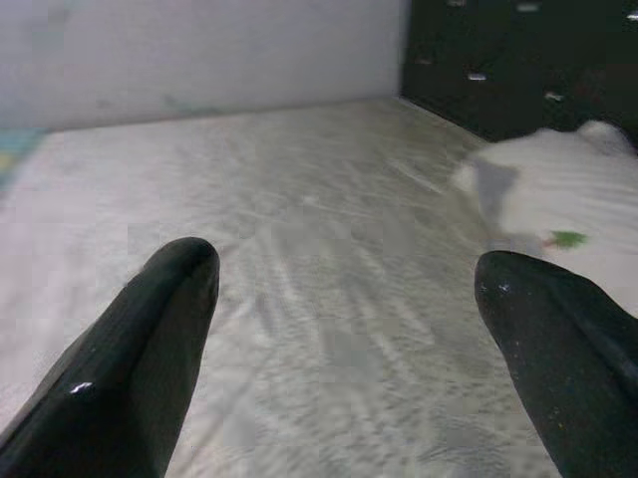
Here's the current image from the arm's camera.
**Question:** Farther one, pixel (394, 252) or pixel (483, 450)?
**Answer:** pixel (394, 252)

**Question:** Farther one, pixel (262, 362) or pixel (417, 452)?
**Answer:** pixel (262, 362)

**Question:** Farther one, pixel (401, 455) or pixel (252, 385)?
**Answer:** pixel (252, 385)

**Question:** How far apart, point to point, are pixel (424, 406) and pixel (417, 452)?
**Answer:** 0.055 metres

**Question:** Tell me the distance between pixel (401, 455) and pixel (483, 450).
**Answer:** 0.086 metres

**Question:** Depth of pixel (424, 406) from the viewer?
**Answer:** 0.459 metres

